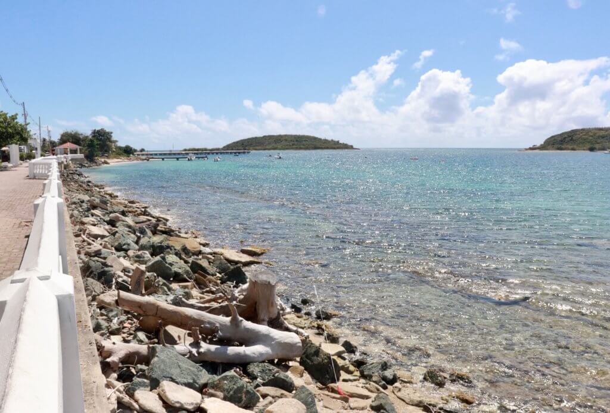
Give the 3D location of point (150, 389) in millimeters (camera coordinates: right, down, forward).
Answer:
(-1564, 1853, 4602)

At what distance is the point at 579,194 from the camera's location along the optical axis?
38.2 meters

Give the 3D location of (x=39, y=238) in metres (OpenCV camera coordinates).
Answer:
(-2.35, 0.28, 4.02)

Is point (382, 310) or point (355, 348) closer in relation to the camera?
point (355, 348)

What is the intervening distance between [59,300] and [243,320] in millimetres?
4712

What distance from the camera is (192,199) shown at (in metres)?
33.2

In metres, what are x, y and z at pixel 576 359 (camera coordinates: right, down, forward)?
(4.94, 2.78, 8.26)

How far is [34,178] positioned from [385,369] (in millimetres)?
23178

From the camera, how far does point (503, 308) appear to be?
10711 millimetres

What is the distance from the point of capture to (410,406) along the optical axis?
22.1ft

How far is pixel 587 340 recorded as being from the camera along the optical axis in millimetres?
9000

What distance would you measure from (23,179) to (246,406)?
23.6 metres

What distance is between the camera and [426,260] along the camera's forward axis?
14.9 meters

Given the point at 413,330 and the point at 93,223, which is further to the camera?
the point at 93,223

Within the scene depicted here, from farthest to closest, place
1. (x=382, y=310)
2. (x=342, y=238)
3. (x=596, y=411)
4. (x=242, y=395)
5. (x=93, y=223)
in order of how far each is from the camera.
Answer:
1. (x=342, y=238)
2. (x=93, y=223)
3. (x=382, y=310)
4. (x=596, y=411)
5. (x=242, y=395)

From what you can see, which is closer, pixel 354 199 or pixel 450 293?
pixel 450 293

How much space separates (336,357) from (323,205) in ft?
71.4

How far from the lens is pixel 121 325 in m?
6.24

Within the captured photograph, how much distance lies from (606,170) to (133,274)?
8985cm

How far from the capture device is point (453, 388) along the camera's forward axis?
24.0 feet

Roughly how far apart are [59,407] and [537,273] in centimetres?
1437

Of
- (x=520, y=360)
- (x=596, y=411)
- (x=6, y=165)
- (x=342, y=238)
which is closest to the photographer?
(x=596, y=411)

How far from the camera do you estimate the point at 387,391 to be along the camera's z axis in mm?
7090
